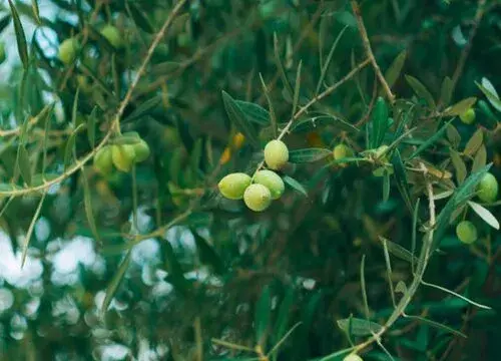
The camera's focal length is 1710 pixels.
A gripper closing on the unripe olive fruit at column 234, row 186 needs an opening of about 0.017 m.
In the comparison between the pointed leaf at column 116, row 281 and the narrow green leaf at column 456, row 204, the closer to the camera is the narrow green leaf.
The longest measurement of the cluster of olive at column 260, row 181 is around 0.046 m.
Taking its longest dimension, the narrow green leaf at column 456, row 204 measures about 0.063 m.
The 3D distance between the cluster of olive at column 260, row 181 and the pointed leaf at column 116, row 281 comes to 0.194 m.
